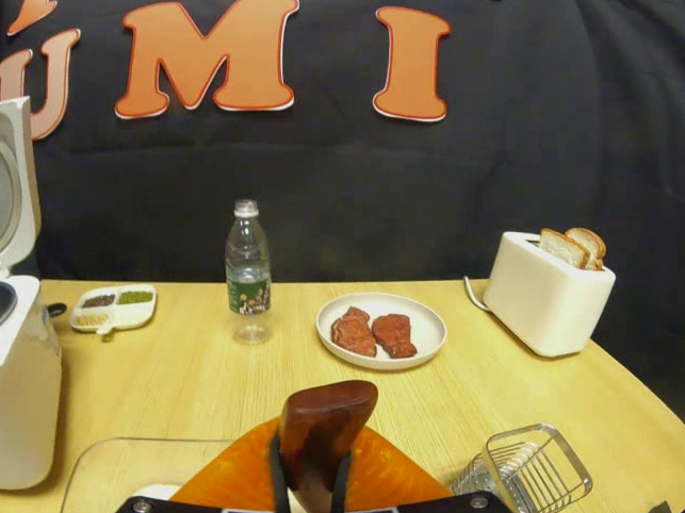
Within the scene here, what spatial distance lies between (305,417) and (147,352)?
43.7cm

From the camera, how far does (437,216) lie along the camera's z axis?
0.726m

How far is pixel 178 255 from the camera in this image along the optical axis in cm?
66.9

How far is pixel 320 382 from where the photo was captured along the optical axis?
15.53 inches

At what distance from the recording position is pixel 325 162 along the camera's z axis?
0.642 metres

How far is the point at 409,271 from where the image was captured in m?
0.770

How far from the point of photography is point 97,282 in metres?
0.612

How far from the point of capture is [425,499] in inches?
2.80

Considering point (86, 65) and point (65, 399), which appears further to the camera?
point (86, 65)

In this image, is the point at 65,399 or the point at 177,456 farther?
the point at 65,399

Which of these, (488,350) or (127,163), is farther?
(127,163)

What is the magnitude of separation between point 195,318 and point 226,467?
49.2cm

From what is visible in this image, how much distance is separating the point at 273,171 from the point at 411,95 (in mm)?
333

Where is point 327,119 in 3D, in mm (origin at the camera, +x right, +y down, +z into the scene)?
(-23, -298, 608)

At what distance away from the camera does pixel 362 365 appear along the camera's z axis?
425 mm

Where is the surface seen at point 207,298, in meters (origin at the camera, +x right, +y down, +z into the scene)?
(-0.256, 0.090, 0.607)

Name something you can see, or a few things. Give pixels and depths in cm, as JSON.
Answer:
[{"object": "dark wooden spoon", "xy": [319, 427], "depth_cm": 9.0}, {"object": "light wooden table", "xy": [175, 378], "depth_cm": 37.2}]

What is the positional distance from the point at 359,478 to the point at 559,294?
445mm
